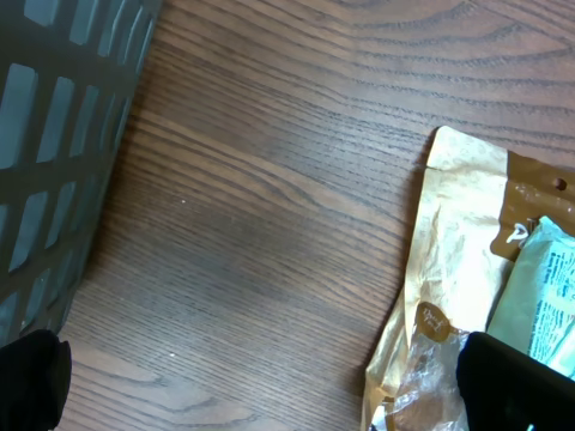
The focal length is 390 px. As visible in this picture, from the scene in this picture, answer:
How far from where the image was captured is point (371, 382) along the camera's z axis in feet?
0.838

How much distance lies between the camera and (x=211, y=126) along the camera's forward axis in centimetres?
23.0

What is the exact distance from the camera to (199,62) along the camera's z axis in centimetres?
22.4

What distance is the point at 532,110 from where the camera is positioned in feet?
0.780

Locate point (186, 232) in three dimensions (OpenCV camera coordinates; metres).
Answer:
(-0.064, 0.011, 0.241)

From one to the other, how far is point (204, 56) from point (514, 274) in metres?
0.213

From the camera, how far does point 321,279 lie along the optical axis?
251 millimetres

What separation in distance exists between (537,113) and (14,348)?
273 millimetres

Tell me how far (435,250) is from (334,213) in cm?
6.1

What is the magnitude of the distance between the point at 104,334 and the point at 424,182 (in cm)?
22.7

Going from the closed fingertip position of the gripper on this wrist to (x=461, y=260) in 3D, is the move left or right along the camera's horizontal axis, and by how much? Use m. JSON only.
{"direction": "right", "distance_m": 0.104}

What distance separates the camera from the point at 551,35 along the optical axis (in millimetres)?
231

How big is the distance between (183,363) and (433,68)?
0.793 feet

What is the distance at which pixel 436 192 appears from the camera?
0.756 feet

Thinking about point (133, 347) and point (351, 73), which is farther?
point (133, 347)

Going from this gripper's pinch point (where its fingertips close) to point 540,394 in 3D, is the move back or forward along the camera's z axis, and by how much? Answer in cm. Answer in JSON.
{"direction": "back", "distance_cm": 2.3}

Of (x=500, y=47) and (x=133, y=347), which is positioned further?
(x=133, y=347)

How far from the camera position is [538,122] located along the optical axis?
0.785 feet

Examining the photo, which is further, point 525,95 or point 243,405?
point 243,405

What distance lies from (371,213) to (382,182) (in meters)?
0.020

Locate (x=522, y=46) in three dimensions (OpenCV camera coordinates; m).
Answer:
(0.132, -0.096, 0.231)

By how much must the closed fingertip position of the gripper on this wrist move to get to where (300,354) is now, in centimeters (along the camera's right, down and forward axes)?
(1.8, 5.9, 16.5)

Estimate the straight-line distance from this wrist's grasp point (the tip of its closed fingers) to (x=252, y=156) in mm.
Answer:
157

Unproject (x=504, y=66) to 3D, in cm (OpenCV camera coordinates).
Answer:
(12.3, -8.5, 23.3)

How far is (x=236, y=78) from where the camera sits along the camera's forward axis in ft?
0.743
